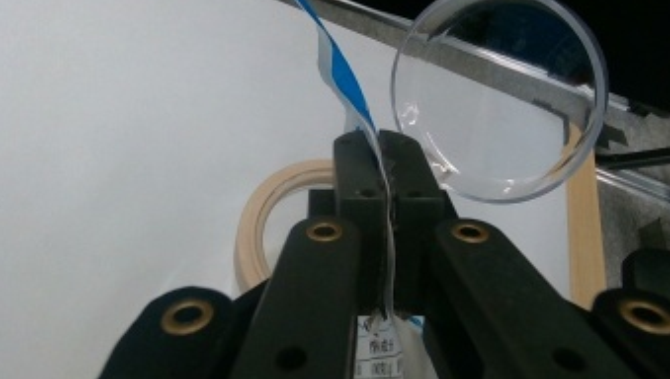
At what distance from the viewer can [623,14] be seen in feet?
3.019

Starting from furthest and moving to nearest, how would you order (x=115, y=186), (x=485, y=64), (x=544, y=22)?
(x=115, y=186) → (x=485, y=64) → (x=544, y=22)

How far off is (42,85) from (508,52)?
292 millimetres

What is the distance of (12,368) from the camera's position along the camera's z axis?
20.3cm

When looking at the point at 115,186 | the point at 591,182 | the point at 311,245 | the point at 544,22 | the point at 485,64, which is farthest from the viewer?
the point at 591,182

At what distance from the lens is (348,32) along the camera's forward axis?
0.391 m

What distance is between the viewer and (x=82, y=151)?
0.269 m

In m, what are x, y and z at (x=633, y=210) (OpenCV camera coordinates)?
(0.925, 0.064, 1.303)

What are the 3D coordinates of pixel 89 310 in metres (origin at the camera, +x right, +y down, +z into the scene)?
(-0.126, 0.062, 0.223)

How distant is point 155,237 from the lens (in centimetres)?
25.1

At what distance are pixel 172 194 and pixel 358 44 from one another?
0.711 ft

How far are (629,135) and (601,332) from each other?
178.0 cm

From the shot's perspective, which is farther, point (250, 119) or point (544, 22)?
point (250, 119)

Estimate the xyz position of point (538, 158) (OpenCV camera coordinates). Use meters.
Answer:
(0.076, -0.011, 0.158)

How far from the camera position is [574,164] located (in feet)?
0.458

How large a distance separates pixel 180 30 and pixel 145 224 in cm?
17.5

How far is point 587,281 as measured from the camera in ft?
1.009

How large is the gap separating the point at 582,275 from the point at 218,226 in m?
0.258

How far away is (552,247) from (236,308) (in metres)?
0.307

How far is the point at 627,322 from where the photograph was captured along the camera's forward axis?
6.0 centimetres

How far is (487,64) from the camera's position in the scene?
0.539 feet

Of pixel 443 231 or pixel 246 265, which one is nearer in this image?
pixel 443 231
